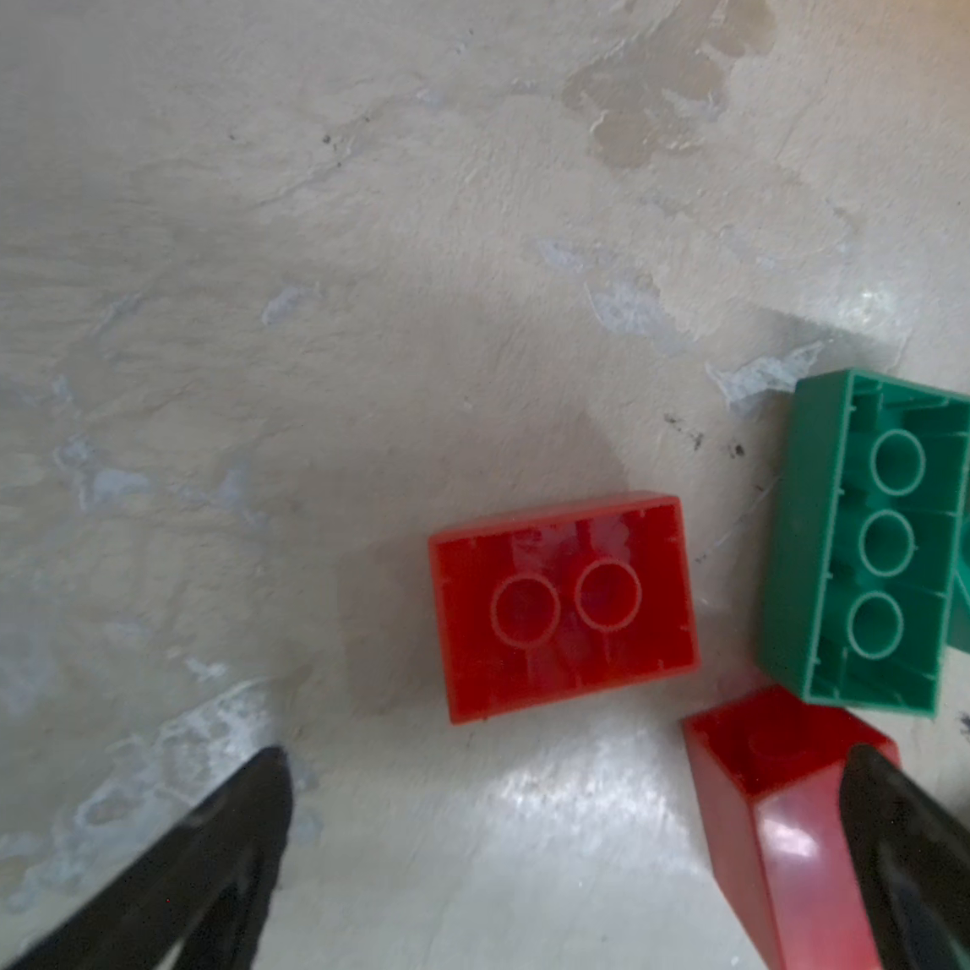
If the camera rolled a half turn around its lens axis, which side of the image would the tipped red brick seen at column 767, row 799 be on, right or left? left
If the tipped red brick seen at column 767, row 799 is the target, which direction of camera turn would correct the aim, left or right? right
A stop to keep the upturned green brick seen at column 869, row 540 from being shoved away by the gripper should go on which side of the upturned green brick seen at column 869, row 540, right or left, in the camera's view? right
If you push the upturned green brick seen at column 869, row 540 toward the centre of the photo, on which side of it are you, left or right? right
